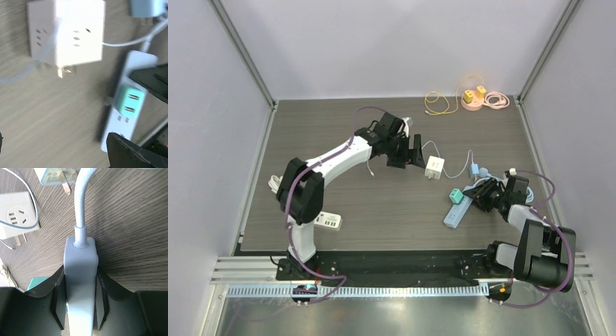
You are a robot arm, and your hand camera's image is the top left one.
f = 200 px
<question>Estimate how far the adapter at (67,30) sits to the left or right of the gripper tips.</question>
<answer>11 mm right.</answer>
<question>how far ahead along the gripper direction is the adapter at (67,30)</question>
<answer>90 mm.</answer>
